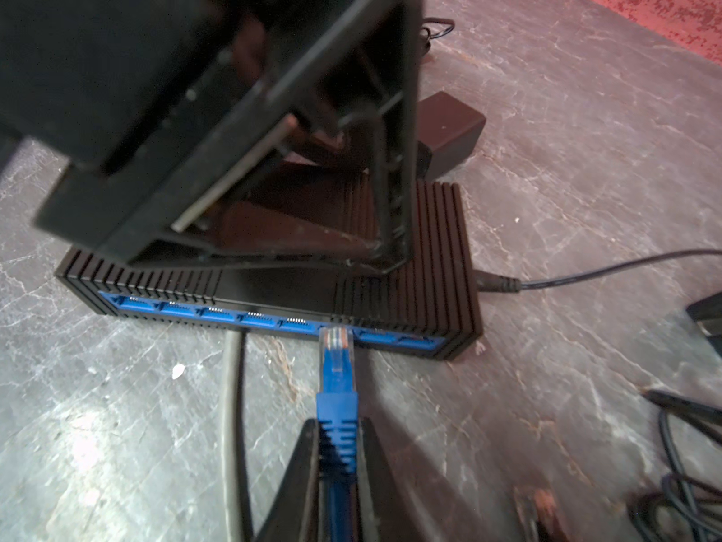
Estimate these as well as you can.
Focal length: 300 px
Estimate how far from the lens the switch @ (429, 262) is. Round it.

11 cm

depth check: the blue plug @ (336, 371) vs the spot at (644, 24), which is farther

the spot at (644, 24)

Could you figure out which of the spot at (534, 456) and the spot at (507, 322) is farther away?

the spot at (507, 322)

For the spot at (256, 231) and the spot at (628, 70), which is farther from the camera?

the spot at (628, 70)

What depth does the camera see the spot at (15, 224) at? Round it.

12 cm

